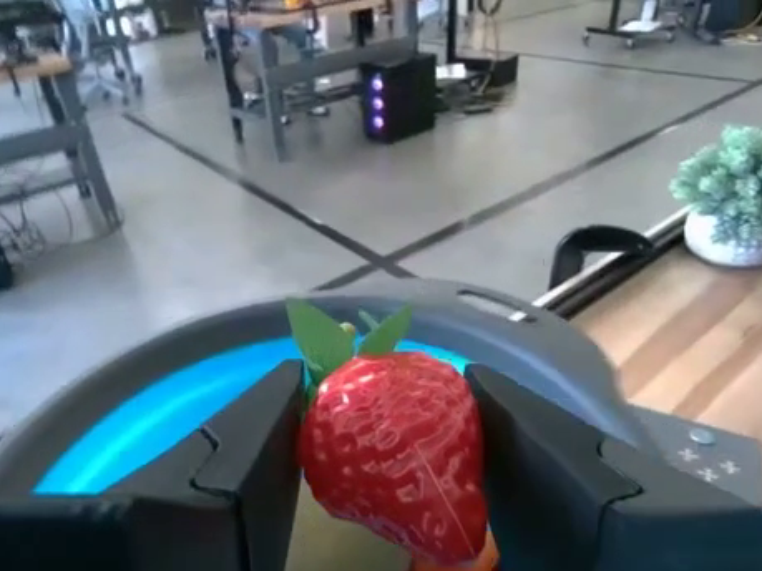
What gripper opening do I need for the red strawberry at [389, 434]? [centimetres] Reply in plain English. Best guess: 2.9 cm.
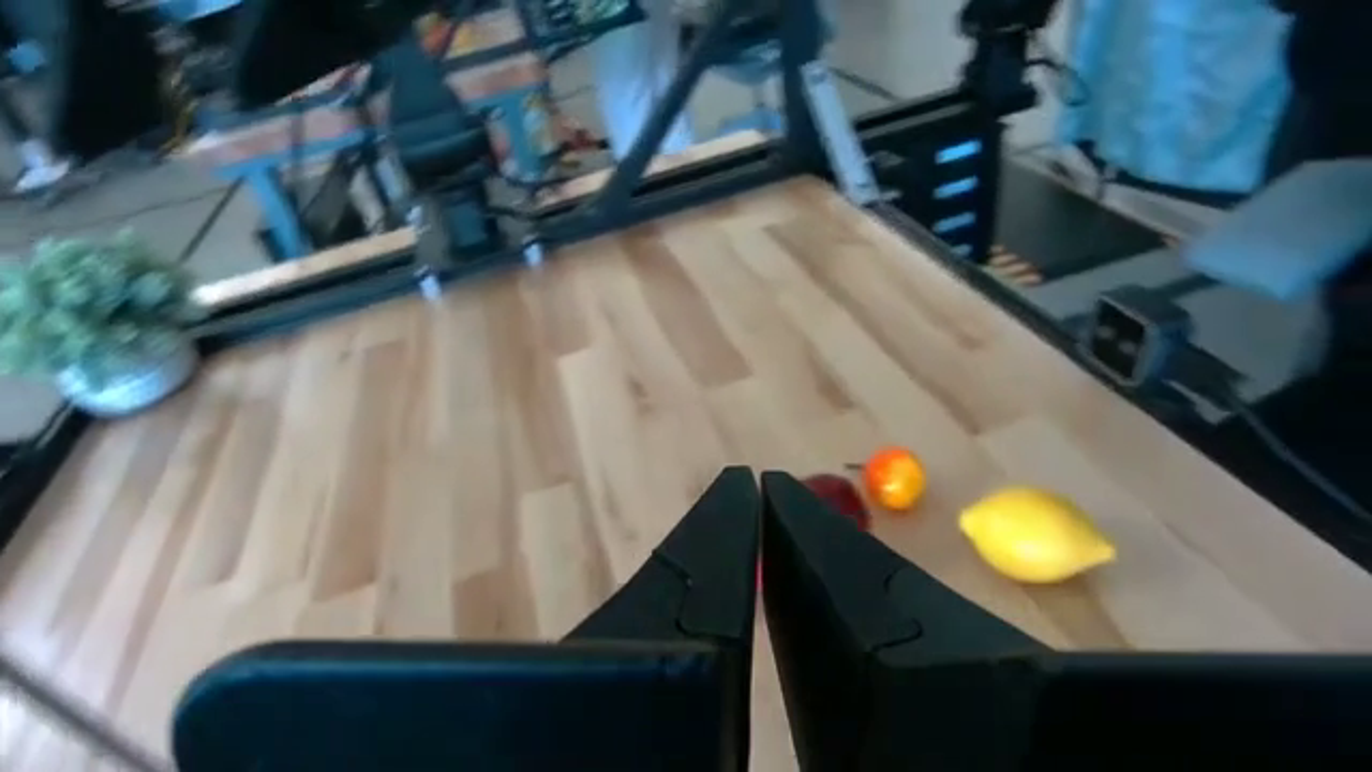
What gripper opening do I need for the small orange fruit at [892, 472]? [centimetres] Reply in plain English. Best guess: 3.1 cm.
